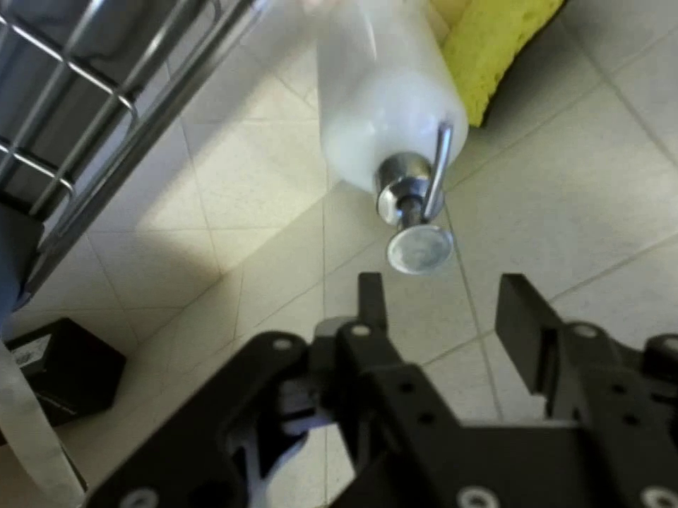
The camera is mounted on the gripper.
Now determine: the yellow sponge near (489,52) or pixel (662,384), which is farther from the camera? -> The yellow sponge near (489,52) is the more distant one.
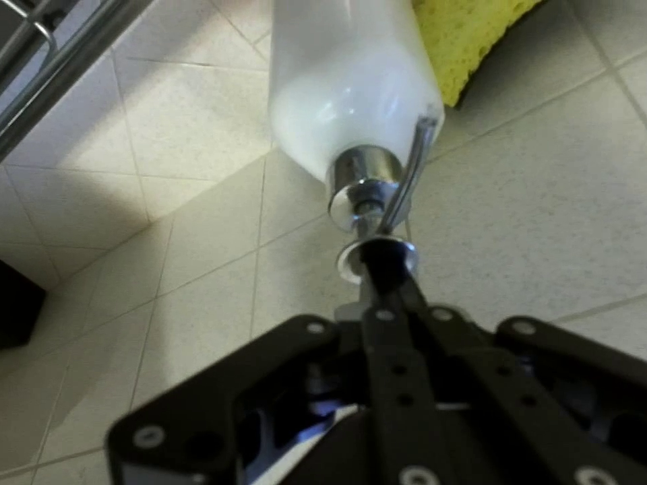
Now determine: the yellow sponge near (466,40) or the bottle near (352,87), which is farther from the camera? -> The yellow sponge is the more distant one.
